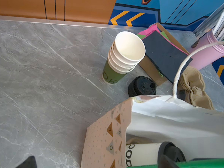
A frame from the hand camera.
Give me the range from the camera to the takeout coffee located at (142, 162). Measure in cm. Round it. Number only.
28
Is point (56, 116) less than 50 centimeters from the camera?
yep
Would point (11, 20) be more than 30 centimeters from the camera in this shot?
yep
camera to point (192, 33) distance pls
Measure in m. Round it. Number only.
0.83
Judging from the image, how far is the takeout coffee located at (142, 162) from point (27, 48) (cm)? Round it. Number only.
46
